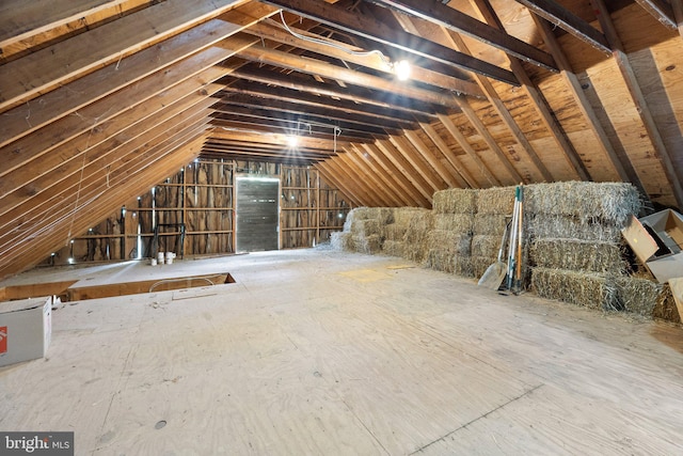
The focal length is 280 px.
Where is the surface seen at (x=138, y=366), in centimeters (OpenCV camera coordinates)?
(-148, 101, 205)

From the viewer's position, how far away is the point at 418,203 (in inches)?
297

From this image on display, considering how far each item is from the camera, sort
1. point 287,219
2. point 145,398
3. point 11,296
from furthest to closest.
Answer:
point 287,219 → point 11,296 → point 145,398

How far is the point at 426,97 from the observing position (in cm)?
388

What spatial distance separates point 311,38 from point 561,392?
3242mm

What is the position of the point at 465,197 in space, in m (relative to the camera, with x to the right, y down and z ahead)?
(2.33, -0.58, 5.29)

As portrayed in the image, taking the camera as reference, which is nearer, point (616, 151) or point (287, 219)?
point (616, 151)

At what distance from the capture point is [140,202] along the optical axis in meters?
7.21

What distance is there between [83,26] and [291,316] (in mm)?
2635

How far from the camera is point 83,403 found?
5.43 ft

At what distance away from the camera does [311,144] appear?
250 inches

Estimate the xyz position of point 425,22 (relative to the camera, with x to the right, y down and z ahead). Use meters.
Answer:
(0.97, -2.38, 3.29)

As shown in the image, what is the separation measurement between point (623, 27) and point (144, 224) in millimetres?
9102

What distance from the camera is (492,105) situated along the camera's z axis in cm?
387

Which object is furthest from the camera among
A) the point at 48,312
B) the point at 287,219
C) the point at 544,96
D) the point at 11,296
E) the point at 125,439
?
the point at 287,219

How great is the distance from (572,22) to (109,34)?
3206 mm

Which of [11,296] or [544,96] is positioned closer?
[544,96]

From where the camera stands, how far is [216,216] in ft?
26.5

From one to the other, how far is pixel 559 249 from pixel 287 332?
364cm

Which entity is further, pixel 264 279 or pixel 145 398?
pixel 264 279

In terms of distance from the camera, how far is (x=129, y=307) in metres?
3.37

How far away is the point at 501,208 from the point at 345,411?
14.0 feet

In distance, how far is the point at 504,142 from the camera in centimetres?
441
